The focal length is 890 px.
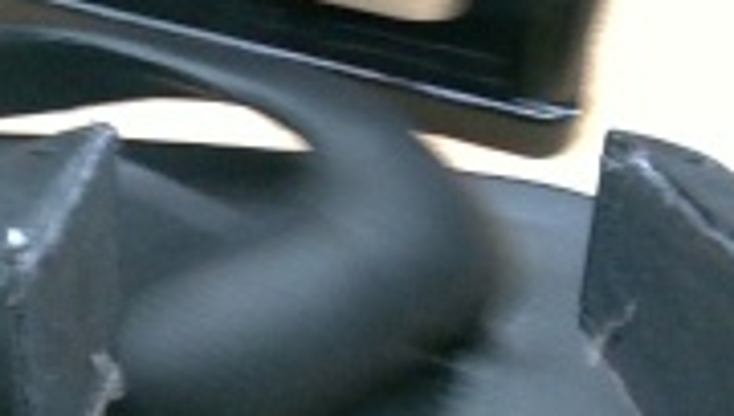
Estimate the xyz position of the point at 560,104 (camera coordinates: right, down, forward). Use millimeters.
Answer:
(46, -25, 217)

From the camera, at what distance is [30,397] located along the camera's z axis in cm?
7.1

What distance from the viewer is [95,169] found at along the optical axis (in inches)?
3.64

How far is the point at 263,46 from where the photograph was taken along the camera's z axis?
8.90 inches

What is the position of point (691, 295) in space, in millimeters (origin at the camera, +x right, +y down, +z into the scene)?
(30, 8, 87)

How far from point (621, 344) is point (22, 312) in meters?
0.064

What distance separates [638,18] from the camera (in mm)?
273

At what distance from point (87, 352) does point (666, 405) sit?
57 millimetres

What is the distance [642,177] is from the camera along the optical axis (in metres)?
0.096

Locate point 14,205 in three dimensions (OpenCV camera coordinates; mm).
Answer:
(-34, 0, 82)

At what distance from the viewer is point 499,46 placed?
0.759ft

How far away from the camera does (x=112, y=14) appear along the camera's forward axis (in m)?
0.230

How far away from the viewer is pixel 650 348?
94mm

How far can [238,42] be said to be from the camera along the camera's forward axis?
0.226m
